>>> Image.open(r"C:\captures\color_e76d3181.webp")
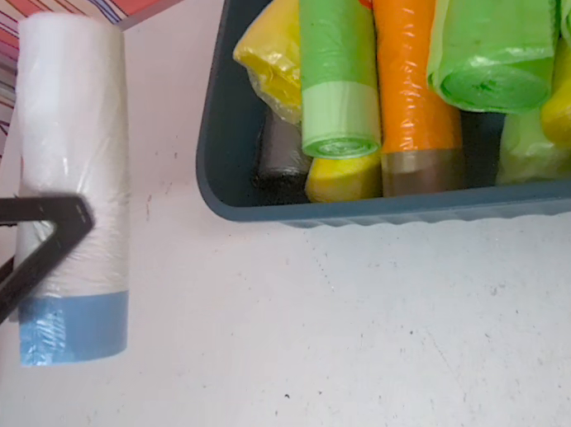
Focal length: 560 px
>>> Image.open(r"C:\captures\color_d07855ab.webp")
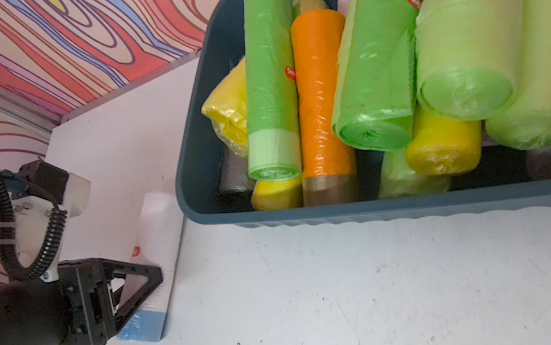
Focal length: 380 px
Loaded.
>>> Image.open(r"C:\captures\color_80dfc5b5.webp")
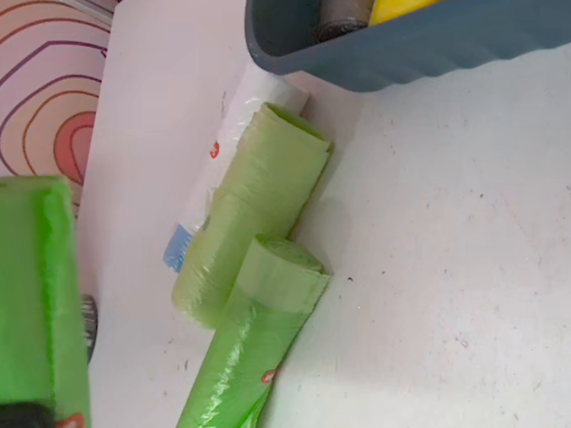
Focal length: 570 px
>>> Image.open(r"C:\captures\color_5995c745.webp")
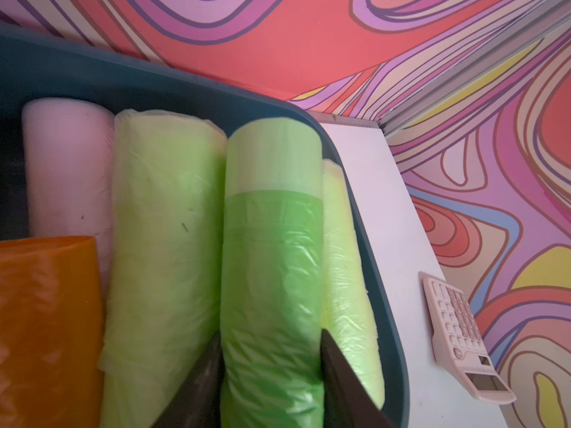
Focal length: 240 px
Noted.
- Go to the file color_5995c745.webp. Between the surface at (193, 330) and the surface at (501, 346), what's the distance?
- A string stretched from the surface at (193, 330) to the surface at (501, 346) would measure 58.1 centimeters.
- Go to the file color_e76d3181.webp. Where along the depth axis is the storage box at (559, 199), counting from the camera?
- The camera's distance to the storage box at (559, 199) comes out to 20.7 centimeters.
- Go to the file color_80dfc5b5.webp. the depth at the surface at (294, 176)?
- The camera sees the surface at (294, 176) at a depth of 35.9 centimeters.
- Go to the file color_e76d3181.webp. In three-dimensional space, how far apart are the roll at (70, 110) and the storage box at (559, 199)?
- A string stretched from the roll at (70, 110) to the storage box at (559, 199) would measure 21.8 centimeters.
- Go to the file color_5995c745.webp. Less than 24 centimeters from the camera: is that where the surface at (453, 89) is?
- Nope
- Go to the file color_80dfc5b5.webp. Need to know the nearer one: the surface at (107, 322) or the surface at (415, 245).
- For the surface at (107, 322) versus the surface at (415, 245), closer to the camera is the surface at (415, 245).
